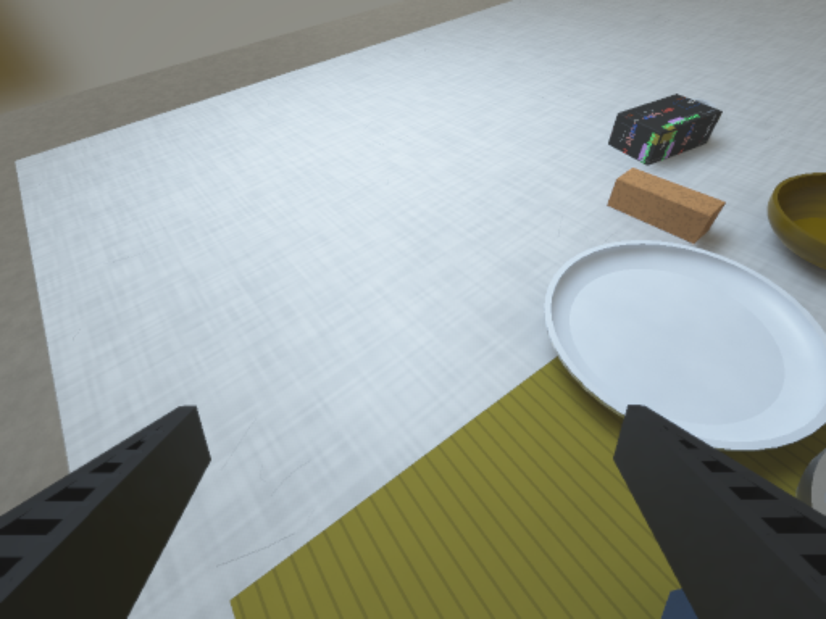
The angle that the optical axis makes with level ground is 49 deg.
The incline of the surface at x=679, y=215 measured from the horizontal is 89 deg.
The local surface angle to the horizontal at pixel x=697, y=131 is 90 deg.
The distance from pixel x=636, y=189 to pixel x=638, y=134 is 10.2 centimeters.
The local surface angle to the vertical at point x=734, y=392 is 90 deg.
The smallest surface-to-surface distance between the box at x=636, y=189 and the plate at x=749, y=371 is 2.7 centimeters.
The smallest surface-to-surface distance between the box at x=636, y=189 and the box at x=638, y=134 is 6.0 centimeters.
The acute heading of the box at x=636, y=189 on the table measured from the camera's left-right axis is 50 deg.
